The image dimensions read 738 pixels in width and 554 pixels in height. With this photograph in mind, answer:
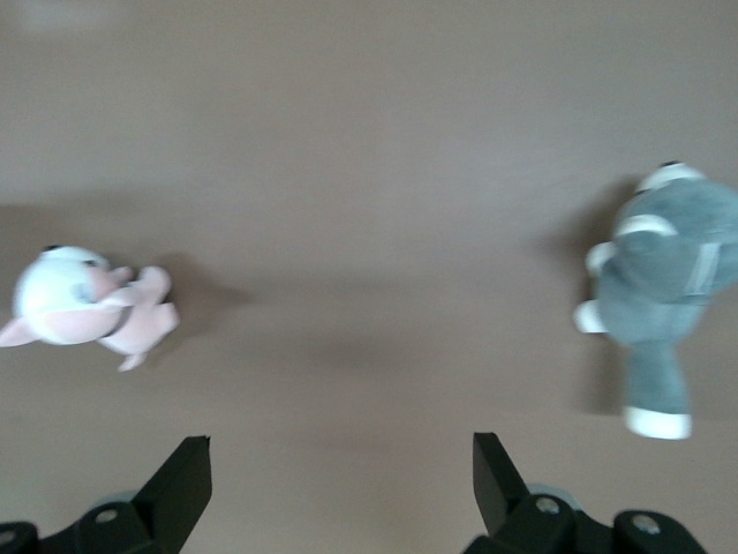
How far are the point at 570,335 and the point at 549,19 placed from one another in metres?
0.38

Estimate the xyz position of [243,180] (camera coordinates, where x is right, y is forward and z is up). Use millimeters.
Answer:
(-172, 599, 132)

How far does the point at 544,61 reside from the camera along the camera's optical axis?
0.52 metres

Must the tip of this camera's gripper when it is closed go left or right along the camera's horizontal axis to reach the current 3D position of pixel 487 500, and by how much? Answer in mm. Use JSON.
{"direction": "right", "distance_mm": 45}

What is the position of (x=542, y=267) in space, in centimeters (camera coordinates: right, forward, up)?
(21.1, 55.2, 1.4)

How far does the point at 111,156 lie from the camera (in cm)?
62.7

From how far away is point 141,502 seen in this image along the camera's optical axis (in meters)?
0.11

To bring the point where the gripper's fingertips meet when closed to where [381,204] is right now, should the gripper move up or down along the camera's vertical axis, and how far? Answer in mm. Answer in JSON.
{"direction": "up", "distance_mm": 155}

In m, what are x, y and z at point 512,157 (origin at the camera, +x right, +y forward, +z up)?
(0.171, 0.542, 0.148)

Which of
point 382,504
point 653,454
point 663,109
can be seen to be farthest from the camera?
point 382,504

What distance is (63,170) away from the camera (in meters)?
0.64

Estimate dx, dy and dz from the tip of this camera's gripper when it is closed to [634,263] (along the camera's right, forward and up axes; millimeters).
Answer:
(258, 253, 74)

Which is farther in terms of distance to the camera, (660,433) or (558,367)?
(558,367)

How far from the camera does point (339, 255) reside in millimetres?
591

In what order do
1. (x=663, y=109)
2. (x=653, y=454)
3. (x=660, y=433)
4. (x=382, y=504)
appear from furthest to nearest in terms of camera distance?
(x=382, y=504) → (x=653, y=454) → (x=663, y=109) → (x=660, y=433)

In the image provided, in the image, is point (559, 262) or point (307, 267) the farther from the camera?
point (307, 267)

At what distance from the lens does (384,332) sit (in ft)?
1.95

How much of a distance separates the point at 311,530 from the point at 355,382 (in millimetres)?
237

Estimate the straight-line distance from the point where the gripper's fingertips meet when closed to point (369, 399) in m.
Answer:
0.46

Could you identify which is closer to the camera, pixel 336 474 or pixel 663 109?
pixel 663 109

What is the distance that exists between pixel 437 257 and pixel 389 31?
11.28 inches

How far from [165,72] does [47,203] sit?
26.6cm

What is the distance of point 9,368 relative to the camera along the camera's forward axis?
70.0 cm

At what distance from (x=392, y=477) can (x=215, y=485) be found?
269 mm

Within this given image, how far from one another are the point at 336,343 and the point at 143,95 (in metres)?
0.43

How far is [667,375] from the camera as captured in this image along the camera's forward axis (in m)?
0.45

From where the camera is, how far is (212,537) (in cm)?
67.3
